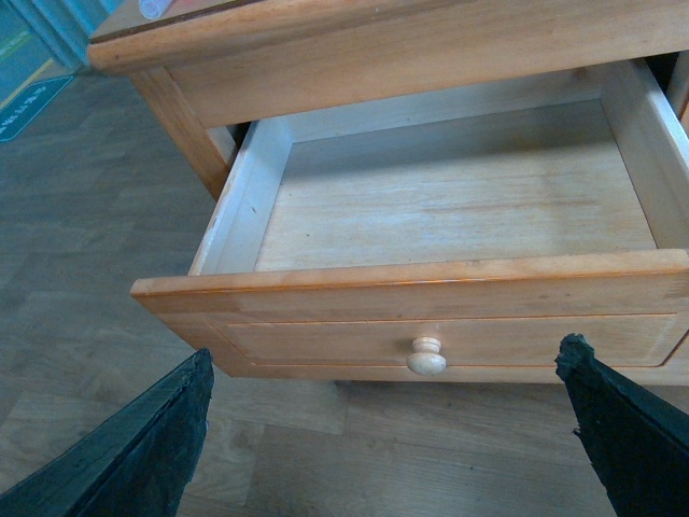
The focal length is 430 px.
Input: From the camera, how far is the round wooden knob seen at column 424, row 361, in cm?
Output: 26.4 cm.
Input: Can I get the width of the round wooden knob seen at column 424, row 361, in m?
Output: 0.020 m.
